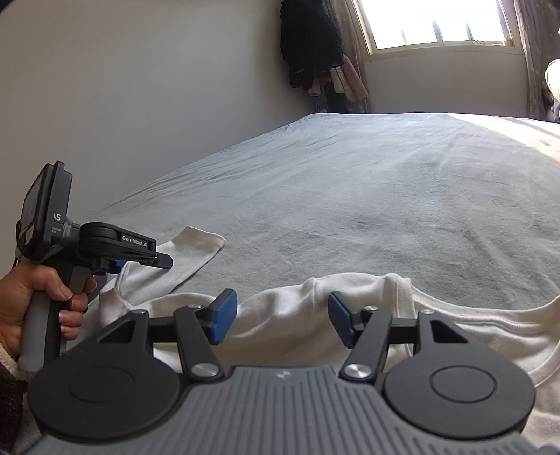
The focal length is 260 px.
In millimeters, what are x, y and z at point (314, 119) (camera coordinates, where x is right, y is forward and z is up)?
(193, 1406, 655)

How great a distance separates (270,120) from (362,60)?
1080mm

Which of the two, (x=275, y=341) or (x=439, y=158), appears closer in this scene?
(x=275, y=341)

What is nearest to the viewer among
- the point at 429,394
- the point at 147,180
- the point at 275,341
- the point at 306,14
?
the point at 429,394

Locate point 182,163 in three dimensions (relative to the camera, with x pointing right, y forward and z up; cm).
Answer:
(-68.3, 166.1, 47.3)

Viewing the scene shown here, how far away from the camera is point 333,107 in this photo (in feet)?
7.543

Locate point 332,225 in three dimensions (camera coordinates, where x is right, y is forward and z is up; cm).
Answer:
(6.3, 32.1, 0.9)

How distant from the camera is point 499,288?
0.154m

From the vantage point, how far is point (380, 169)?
46.1 cm

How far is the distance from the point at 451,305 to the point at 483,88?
2.278 meters

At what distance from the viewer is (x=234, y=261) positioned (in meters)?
0.305

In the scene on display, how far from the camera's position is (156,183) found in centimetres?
91.8

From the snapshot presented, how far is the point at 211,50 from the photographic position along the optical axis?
1.587 metres

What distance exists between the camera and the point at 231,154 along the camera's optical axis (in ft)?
3.438

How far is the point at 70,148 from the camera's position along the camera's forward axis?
109.8cm

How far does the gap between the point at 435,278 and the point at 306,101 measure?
256.2cm

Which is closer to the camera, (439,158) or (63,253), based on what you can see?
(63,253)

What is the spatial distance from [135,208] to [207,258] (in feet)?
1.708

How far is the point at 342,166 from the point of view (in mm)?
532

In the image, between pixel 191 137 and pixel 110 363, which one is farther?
pixel 191 137

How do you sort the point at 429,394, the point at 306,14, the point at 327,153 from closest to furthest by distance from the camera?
the point at 429,394
the point at 327,153
the point at 306,14

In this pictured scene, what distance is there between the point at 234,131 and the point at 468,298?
1999mm

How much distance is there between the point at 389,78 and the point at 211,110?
1586mm
